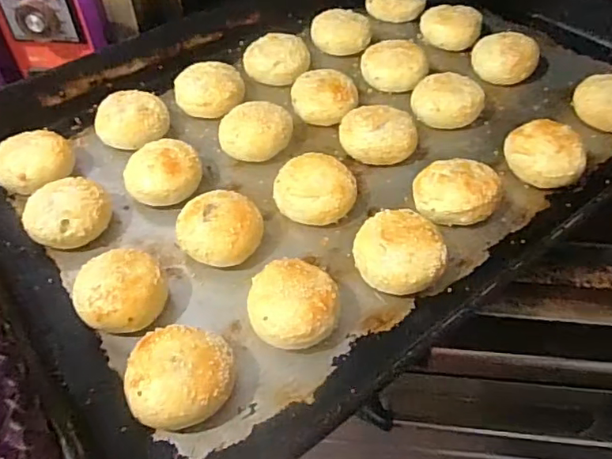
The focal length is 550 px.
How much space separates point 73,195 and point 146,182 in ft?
0.17

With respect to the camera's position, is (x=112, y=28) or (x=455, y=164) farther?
(x=112, y=28)

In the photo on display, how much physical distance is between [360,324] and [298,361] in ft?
0.15

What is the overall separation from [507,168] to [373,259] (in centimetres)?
16.1

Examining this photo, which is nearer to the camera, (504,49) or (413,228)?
(413,228)

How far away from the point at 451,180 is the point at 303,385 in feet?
0.61

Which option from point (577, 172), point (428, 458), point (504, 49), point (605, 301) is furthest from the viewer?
point (428, 458)

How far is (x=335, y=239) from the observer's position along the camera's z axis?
0.41m

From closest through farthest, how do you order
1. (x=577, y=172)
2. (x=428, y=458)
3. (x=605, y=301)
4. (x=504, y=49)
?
(x=605, y=301) < (x=577, y=172) < (x=504, y=49) < (x=428, y=458)

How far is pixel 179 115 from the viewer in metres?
0.51

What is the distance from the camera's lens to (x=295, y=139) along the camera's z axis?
1.643ft

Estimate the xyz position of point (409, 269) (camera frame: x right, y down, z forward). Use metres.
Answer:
(0.067, 0.026, 0.356)

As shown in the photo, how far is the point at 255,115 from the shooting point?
0.46 metres

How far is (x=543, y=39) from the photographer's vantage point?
1.906 feet

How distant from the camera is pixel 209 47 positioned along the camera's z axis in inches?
22.18

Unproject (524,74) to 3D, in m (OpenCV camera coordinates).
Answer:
(0.208, -0.147, 0.522)

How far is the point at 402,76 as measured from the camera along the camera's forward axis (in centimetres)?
52.0

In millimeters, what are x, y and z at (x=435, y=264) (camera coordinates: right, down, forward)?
(85, 23, 359)

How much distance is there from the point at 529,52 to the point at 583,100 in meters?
0.07

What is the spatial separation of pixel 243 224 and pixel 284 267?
4.9 centimetres

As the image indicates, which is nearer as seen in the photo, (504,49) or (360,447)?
(504,49)

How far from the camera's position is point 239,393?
32.7 centimetres

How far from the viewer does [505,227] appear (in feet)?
1.34
